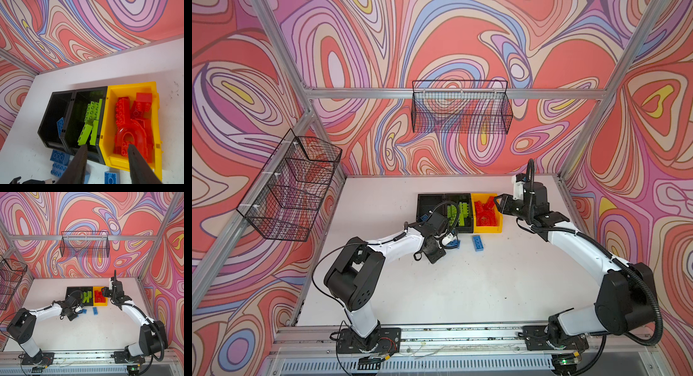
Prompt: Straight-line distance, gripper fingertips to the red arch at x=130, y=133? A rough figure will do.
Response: 6 inches

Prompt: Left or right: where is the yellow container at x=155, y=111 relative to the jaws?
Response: right

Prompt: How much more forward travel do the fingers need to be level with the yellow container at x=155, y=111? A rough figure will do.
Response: 4 inches

